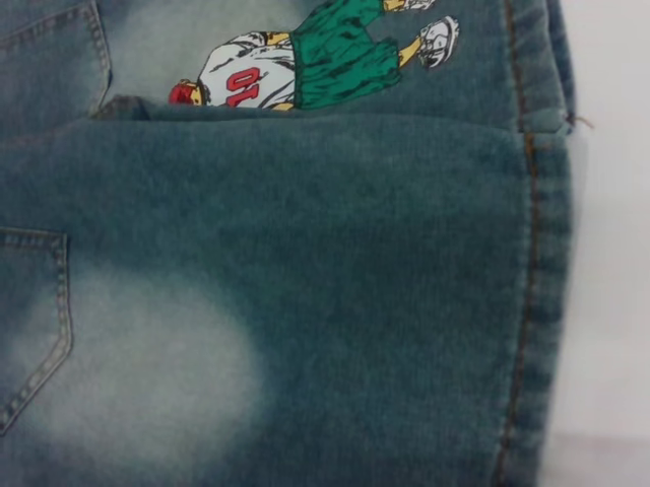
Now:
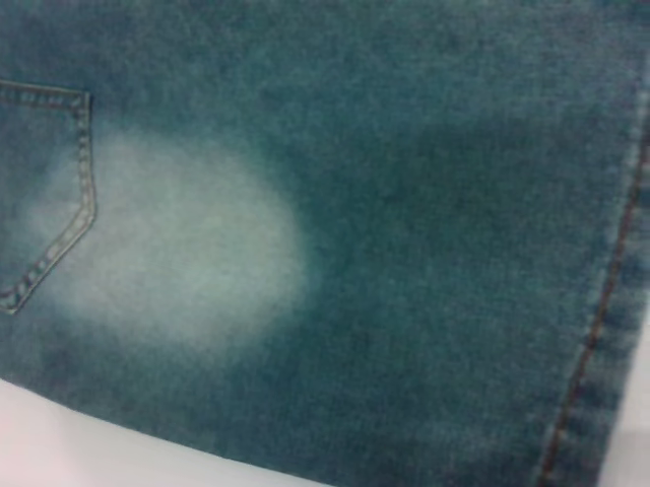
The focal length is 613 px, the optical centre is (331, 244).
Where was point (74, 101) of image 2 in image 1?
[53, 242]
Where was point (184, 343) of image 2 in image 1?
[154, 462]
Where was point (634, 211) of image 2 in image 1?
[528, 326]
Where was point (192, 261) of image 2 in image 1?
[160, 384]
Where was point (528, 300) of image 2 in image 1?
[450, 406]
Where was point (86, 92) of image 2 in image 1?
[64, 234]
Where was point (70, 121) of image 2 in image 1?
[50, 260]
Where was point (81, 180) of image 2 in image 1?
[59, 313]
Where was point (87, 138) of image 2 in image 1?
[65, 275]
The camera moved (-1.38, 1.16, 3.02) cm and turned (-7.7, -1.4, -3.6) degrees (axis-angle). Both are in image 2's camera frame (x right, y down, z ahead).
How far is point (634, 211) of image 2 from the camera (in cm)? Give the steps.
Match in image 1: (528, 326)
Lens distortion: small
With the camera's turn undone = (528, 326) rotated by (7.7, 1.4, 3.6) degrees = (540, 256)
Parallax in x = 540 - 634 = -94 px
Pixels from centre = 540 - 331 = 209 px
Depth = (focal length · move right - pixels from centre · move ahead) / parallax = (613 · (-1.38) - 209 · 3.02) / (-94) = (-845.94 - 631.18) / (-94) = -1477.12 / (-94) = 15.7 cm
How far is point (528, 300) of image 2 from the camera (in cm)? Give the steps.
Match in image 1: (450, 406)
Lens distortion: small
With the camera's turn undone = (450, 406) rotated by (7.7, 1.4, 3.6) degrees = (455, 328)
Parallax in x = 455 - 528 = -73 px
Pixels from centre = 455 - 331 = 124 px
Depth = (focal length · move right - pixels from centre · move ahead) / parallax = (613 · (-1.38) - 124 · 3.02) / (-73) = (-845.94 - 374.48) / (-73) = -1220.42 / (-73) = 16.7 cm
